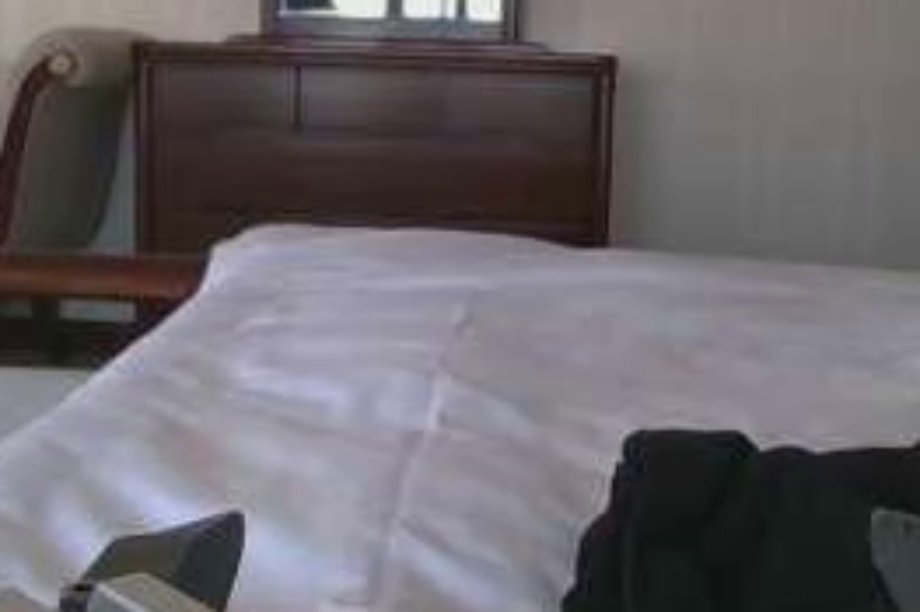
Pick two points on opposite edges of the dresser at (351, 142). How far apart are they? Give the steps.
Physical span: about 111.5 cm
Opposite edges: (139, 146), (611, 138)
Span in the image = sqrt((611 - 139)^2 + (146 - 138)^2) = 472 px
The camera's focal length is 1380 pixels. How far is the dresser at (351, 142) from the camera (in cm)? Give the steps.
Depth = focal length * physical span / span in the image = 1380 * 111.5 / 472 = 326.0 cm
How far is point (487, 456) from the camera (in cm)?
84.2
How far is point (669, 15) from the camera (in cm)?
367.3
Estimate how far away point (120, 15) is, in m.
3.702
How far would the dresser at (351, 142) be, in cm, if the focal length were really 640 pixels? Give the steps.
Depth = focal length * physical span / span in the image = 640 * 111.5 / 472 = 151.2 cm
